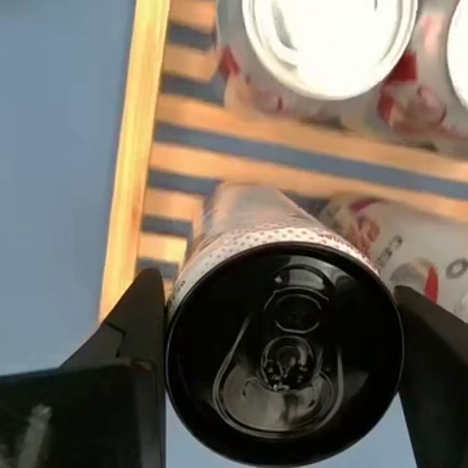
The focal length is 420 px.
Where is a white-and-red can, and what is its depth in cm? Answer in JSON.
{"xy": [310, 52], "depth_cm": 12.7}
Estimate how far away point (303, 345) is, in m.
0.09
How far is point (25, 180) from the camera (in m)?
0.23
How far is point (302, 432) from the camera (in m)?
0.09
